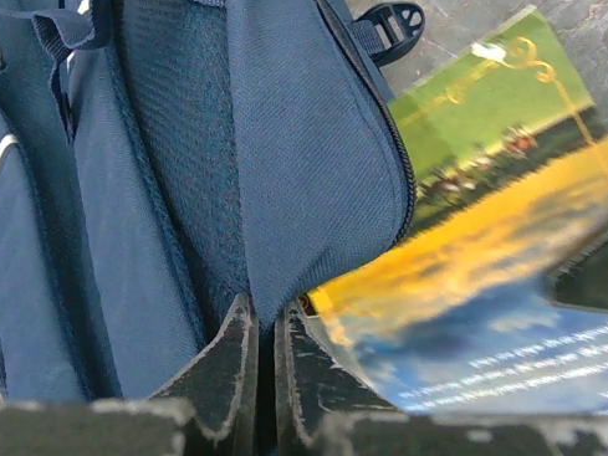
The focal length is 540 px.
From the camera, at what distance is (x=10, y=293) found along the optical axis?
0.316 metres

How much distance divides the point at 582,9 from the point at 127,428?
0.382 m

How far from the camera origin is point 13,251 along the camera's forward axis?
1.061 feet

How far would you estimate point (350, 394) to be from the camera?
81mm

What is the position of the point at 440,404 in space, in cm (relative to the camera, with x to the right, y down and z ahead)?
(6.6, 8.6, 26.4)

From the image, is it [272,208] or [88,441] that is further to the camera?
[272,208]

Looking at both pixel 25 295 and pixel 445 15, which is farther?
pixel 445 15

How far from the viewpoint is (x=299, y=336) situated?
4.24 inches

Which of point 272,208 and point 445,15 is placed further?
point 445,15

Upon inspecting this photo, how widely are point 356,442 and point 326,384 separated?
0.053 metres

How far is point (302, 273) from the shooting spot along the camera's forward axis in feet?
0.450

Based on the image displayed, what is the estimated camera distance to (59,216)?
1.091 feet

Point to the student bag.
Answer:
(289, 163)

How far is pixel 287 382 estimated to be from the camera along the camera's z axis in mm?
85

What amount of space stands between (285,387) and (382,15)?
0.307 m

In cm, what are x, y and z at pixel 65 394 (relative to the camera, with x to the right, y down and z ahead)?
(-13.0, 9.1, 28.3)

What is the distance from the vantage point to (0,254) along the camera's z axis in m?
0.328

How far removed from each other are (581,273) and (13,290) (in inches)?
11.86
